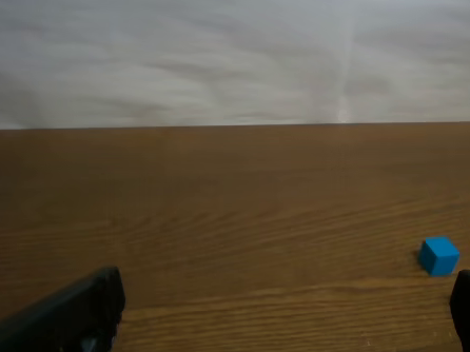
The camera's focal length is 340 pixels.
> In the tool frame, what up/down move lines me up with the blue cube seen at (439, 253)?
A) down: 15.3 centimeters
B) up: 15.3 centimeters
A
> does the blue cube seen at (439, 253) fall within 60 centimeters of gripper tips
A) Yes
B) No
A
